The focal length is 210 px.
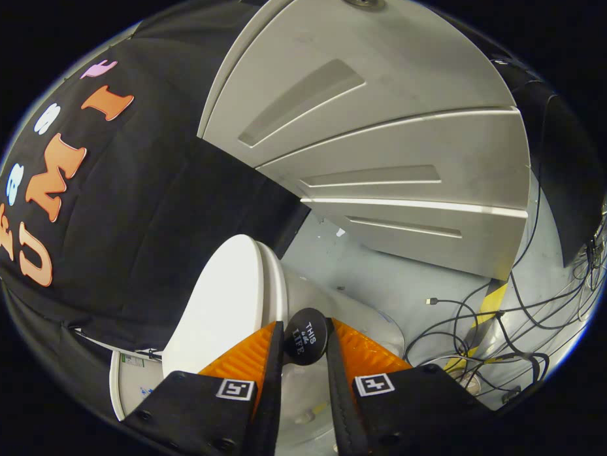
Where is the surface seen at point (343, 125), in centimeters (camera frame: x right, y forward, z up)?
(3.8, 18.3, 11.4)

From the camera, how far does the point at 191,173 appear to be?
2.585 ft

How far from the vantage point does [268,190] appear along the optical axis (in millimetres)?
1052

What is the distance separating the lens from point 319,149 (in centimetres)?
25.3

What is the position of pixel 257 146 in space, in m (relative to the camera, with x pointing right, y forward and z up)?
(-0.075, 0.323, 0.153)

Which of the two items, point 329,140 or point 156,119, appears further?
point 156,119

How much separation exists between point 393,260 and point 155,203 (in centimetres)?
91.5

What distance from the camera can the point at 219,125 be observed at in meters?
0.285

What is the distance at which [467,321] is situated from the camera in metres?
0.329

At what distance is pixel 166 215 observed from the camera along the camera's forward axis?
2.551 feet

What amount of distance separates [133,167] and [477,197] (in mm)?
998

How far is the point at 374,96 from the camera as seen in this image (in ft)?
0.414

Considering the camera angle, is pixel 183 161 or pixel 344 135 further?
pixel 183 161

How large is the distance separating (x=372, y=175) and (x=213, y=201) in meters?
0.803

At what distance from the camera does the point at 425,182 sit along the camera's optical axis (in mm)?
209

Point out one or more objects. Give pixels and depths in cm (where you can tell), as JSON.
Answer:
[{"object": "yellow-black tape strip", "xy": [491, 303]}, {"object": "grey ribbed panel wall", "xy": [386, 146], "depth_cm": 18.5}, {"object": "sticker", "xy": [132, 360]}, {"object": "round black knob", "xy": [306, 345]}, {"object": "dark box", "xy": [569, 178]}, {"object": "white toilet lid", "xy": [223, 303]}]

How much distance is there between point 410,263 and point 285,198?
768 millimetres
